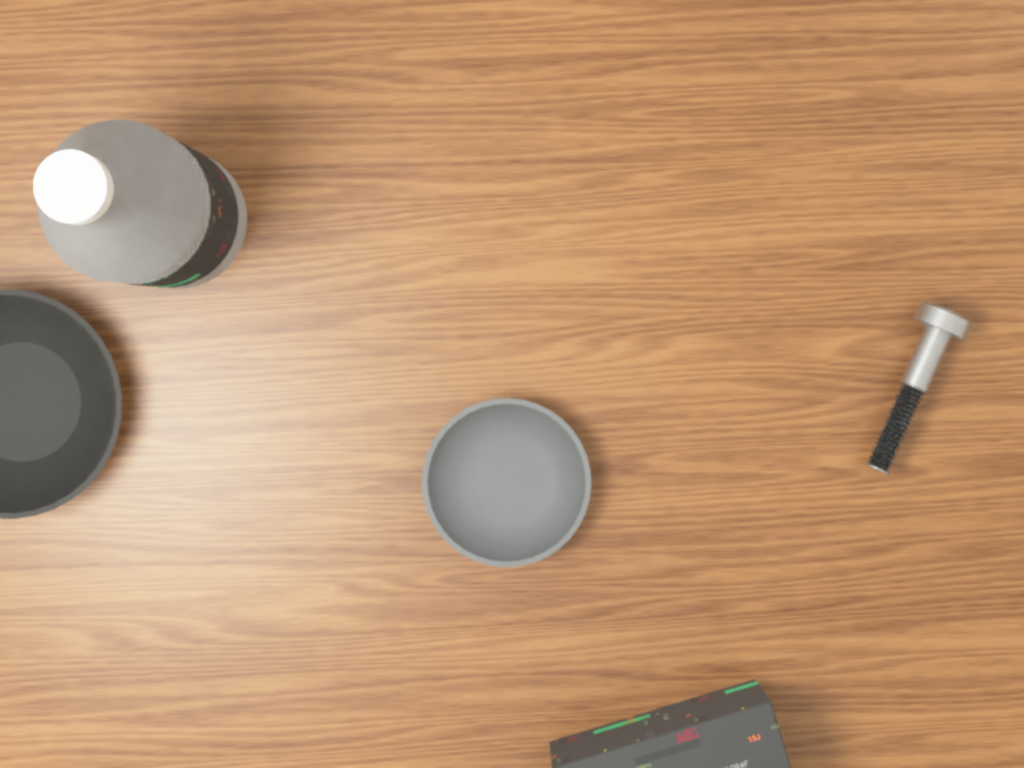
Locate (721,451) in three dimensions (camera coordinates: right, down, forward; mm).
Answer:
(115, 37, 1224)

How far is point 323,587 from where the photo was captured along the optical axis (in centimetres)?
122.5

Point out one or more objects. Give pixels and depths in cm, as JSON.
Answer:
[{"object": "bolt", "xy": [918, 377], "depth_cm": 120.0}]

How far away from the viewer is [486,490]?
1.220 metres

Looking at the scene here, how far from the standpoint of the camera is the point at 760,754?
1.155 m

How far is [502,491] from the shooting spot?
4.003ft

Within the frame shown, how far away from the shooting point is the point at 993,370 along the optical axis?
1223 millimetres

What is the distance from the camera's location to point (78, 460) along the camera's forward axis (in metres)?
1.208

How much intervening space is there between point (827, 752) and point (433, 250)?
1.156ft

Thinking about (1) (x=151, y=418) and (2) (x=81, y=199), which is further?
(1) (x=151, y=418)

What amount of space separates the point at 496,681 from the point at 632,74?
34.2 centimetres

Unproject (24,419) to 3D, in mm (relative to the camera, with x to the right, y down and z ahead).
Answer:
(-267, 19, 1218)

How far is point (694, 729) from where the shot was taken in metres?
1.155

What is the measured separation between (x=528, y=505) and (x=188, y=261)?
0.255 meters

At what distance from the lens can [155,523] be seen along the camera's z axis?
1.224 meters

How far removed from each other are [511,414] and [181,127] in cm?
24.0

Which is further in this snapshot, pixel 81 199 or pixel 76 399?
pixel 76 399
